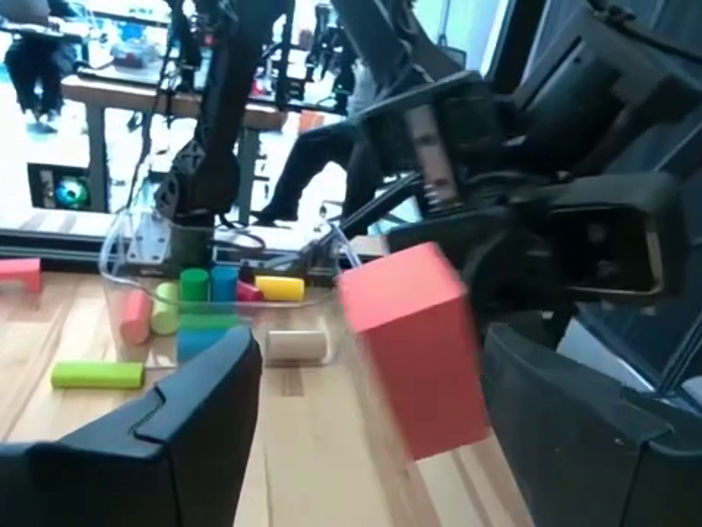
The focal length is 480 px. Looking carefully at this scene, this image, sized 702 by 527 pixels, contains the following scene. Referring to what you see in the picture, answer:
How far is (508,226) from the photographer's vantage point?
19.5 cm

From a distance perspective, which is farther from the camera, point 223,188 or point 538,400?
point 223,188

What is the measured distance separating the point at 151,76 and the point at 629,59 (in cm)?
202.5

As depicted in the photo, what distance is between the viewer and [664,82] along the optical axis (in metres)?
0.233

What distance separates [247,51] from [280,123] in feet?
4.356

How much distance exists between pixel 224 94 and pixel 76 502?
50.3cm

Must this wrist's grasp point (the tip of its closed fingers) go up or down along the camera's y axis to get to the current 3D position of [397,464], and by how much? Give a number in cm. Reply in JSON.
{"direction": "down", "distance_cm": 15.5}

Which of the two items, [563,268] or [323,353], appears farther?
[323,353]

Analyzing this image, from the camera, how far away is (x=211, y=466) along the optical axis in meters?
0.071

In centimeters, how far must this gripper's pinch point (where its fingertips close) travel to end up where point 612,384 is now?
5.0

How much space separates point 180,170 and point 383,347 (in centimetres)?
47.4

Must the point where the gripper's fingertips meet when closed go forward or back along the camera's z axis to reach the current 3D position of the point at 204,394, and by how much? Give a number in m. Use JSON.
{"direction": "back", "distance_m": 0.040}

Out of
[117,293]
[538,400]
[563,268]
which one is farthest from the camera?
[117,293]

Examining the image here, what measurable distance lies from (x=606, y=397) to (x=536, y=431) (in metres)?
0.016

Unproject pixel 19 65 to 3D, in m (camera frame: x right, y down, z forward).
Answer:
(-2.416, -1.445, 3.297)

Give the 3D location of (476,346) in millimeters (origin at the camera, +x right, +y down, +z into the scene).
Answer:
(35, 24, 137)

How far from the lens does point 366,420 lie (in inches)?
17.82

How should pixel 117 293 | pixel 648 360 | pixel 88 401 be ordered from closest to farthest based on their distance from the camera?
1. pixel 88 401
2. pixel 117 293
3. pixel 648 360

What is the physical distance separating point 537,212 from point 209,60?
0.386 m

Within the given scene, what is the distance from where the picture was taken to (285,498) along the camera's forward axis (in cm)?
36.2

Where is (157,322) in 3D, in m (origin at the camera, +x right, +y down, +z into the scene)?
(-0.207, 0.063, 0.491)

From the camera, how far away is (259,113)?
5.543ft

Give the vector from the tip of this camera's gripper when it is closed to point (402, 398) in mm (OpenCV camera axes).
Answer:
(11, 20, 32)

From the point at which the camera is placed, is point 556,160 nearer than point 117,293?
Yes

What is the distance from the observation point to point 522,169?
27.0 cm

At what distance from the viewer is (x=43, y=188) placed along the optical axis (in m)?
1.936

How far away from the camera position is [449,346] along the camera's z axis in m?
0.134
